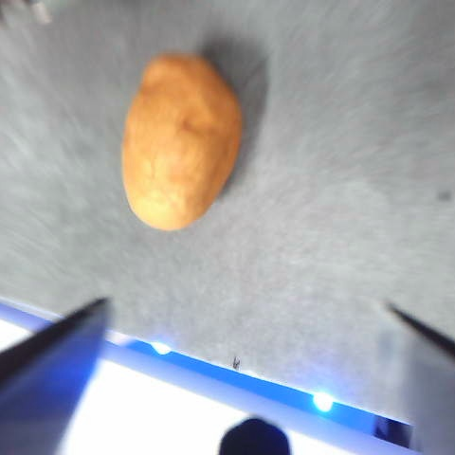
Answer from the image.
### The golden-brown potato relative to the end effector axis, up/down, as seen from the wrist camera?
Up by 3.5 cm.

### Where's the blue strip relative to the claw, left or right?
Left.

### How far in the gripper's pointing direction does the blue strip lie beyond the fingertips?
11.7 cm.

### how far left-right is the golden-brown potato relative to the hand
Left by 3.3 cm.

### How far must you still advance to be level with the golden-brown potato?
9.8 cm.

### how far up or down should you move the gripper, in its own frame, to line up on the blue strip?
Down by 12.6 cm.

